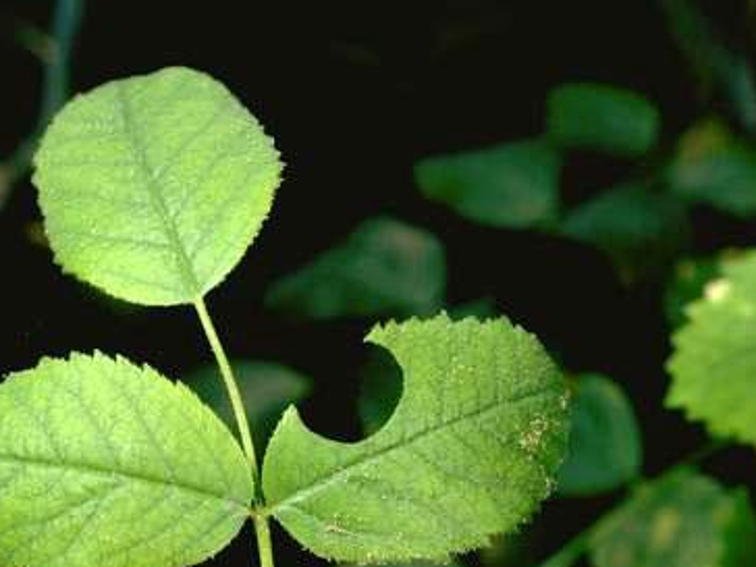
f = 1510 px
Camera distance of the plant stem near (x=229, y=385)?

17.9cm

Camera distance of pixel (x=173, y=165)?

19.0cm

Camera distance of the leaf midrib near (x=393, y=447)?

17.9cm

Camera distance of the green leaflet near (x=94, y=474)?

17.6cm

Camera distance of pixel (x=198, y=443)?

17.8cm

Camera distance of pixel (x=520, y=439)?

17.8cm

